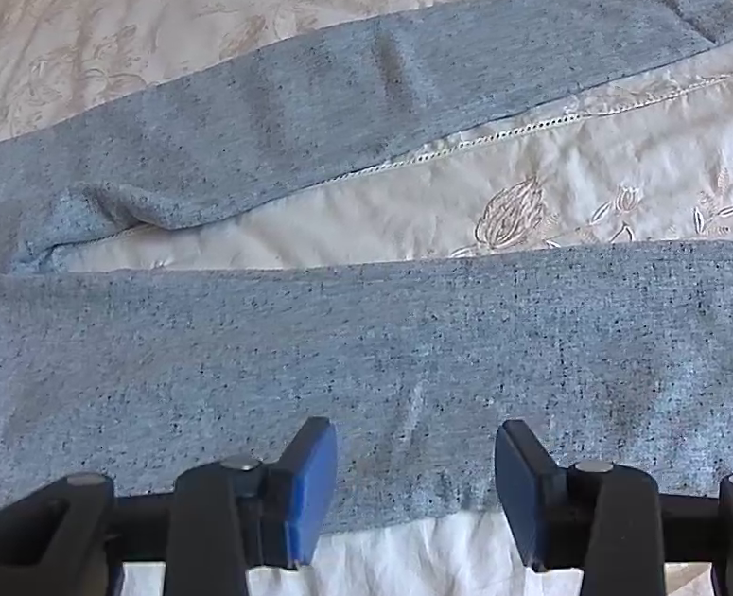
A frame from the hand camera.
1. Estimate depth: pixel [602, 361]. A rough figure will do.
36 cm from the camera.
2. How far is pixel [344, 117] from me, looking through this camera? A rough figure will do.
Close to 53 cm.
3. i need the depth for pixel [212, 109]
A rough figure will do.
I'd estimate 59 cm.
